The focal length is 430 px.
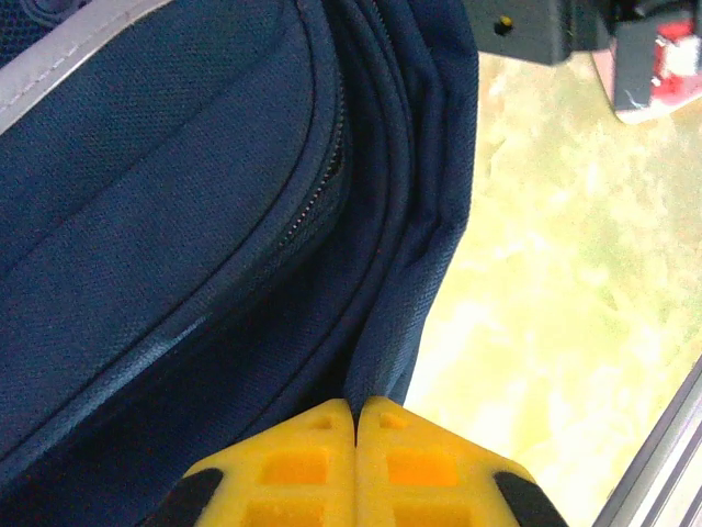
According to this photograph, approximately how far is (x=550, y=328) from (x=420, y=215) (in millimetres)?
194

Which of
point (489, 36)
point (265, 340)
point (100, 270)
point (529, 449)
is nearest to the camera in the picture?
point (100, 270)

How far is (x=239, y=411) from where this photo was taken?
10.7 cm

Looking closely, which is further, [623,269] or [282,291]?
[623,269]

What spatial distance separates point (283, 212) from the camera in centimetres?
9.2

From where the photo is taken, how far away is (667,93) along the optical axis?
27.2cm

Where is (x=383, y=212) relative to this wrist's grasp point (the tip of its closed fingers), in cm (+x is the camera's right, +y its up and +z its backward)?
(0.7, 4.3, -1.4)

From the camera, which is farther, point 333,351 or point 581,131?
point 581,131

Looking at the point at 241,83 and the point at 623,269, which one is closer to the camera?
the point at 241,83

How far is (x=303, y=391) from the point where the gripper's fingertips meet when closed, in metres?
0.016

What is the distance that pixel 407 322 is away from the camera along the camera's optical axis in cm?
9.6

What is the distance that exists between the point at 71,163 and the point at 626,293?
318 mm

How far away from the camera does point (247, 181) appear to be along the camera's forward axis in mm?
91

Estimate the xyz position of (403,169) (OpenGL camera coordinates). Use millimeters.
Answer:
(13, 24, -110)

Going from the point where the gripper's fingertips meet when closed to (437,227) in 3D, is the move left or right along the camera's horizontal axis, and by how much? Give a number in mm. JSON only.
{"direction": "right", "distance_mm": 21}

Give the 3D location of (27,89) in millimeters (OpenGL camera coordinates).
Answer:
(-67, 36, -88)

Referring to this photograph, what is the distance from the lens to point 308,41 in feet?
0.319

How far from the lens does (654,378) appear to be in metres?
0.293

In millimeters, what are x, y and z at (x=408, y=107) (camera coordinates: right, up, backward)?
(15, 41, -113)

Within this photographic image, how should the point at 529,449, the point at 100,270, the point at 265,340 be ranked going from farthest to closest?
the point at 529,449, the point at 265,340, the point at 100,270

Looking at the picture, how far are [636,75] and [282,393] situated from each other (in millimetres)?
122

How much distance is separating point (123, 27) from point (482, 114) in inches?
8.39

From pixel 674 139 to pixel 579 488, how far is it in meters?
0.254

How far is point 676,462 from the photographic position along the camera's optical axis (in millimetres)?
299

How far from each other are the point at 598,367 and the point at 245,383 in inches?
10.03

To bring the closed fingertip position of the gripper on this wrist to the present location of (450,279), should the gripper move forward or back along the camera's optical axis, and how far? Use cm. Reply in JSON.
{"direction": "forward", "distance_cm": 14.9}

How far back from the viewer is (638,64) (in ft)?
0.360
